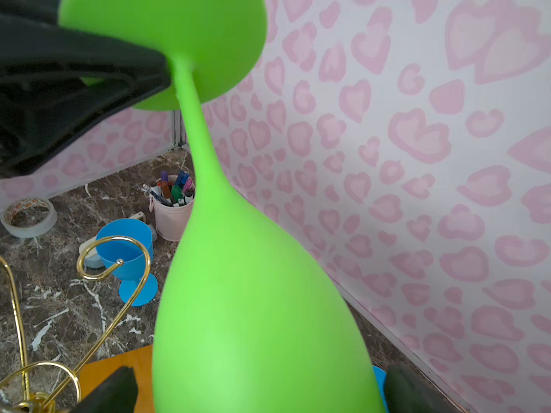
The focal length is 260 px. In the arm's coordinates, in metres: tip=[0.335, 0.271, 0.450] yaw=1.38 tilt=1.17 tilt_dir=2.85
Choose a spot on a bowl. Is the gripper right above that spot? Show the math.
Bowl: pixel (252, 320)
Where the gripper would land: (259, 379)
Error right in the picture ≈ -0.011 m
Error up in the picture ≈ 0.004 m
Picture right, in the arm's axes = (cos(yaw), sin(yaw)) = (cos(1.38), sin(1.38)) = (0.190, 0.982)
Picture up, in the arm's axes = (-sin(yaw), cos(yaw)) = (-0.982, 0.190)
Move = error right · picture right + error up · picture up = -0.011 · (0.190, 0.982) + 0.004 · (-0.982, 0.190) = (-0.006, -0.010) m
Goal = tip + move = (0.335, 0.271) + (-0.006, -0.010) = (0.329, 0.261) m
Distance to move = √((-0.006)² + (-0.010)²) = 0.012 m
Lined up (within 0.02 m)? 0.012 < 0.02, so yes
